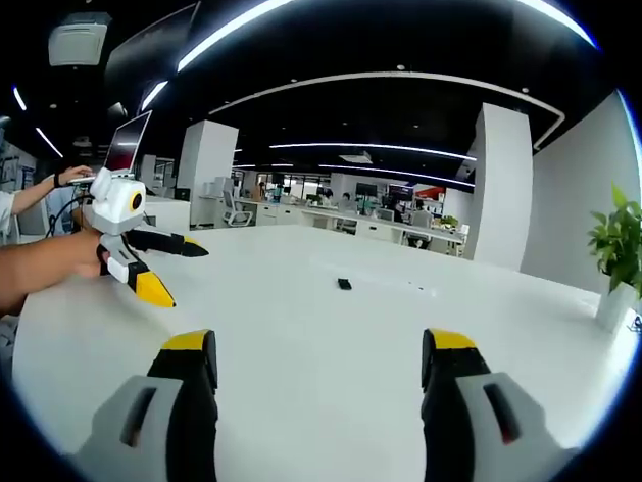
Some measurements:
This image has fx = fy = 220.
By my estimate, point (483, 198) is 1.73 m from the camera.
The z-distance from the camera to point (343, 343) is 0.22 m.
Point (380, 173) sits 4.63 m from the camera.
The estimated depth of point (462, 401) from the camera is 0.04 m.
The estimated depth of point (395, 228) from the camera is 2.16 m.
Along the camera's viewing axis, point (341, 186) is 4.57 m out.
Relative to the camera, point (374, 153) sits at a depth of 4.49 m.
